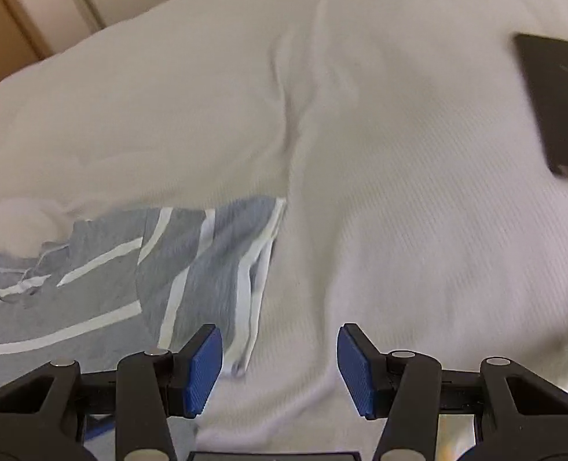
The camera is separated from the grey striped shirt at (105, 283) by 38.1 centimeters.
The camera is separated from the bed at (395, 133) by 30.1 centimeters.
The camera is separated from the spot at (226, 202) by 38.0 centimeters.
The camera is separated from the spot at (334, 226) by 30.0 centimeters.
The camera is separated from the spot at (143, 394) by 7.4 centimeters.
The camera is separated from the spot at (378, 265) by 27.1 centimeters.
